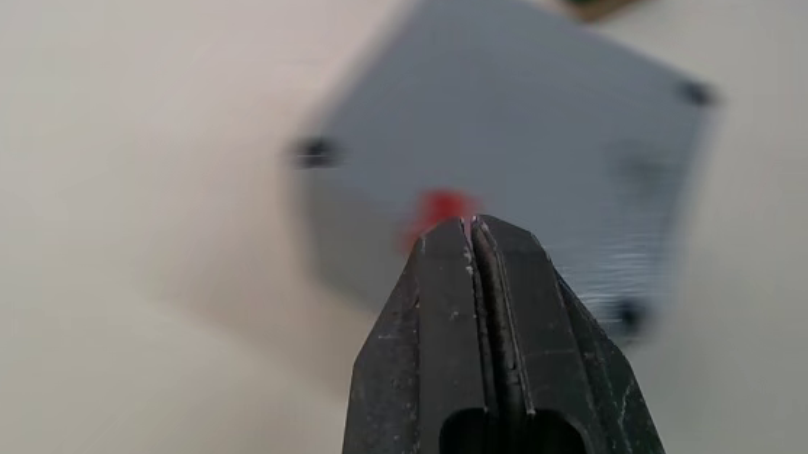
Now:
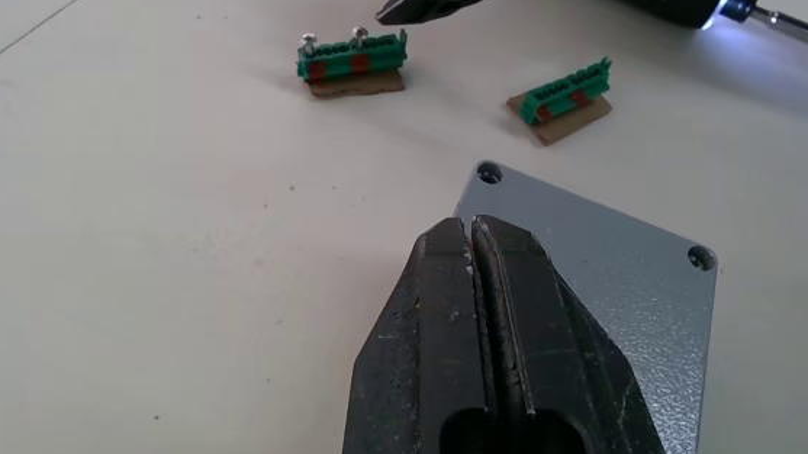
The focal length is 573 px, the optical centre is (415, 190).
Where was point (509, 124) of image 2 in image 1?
[554, 2]
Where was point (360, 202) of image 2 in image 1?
hidden
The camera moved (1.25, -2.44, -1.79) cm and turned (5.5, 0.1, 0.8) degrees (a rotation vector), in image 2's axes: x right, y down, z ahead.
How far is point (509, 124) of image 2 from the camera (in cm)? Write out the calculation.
Same point in image 1: (554, 2)
Lens distortion: small
With the camera's turn undone = (554, 2) rotated by (-5.5, -0.1, -0.8) degrees = (547, 59)
Parallax in y = 59 - 124 = -65 px
Pixels from centre = 59 - 190 = -131 px
Depth = (focal length * move down - pixels from centre * move ahead) / parallax = (573 * (-2.44) - (-131) * (-1.79)) / (-65) = (-1398.12 - 234.49) / (-65) = -1632.61 / (-65) = 25.1 cm
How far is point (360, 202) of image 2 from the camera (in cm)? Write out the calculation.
Same point in image 1: hidden, so can't triangulate
Estimated depth: about 21.7 cm
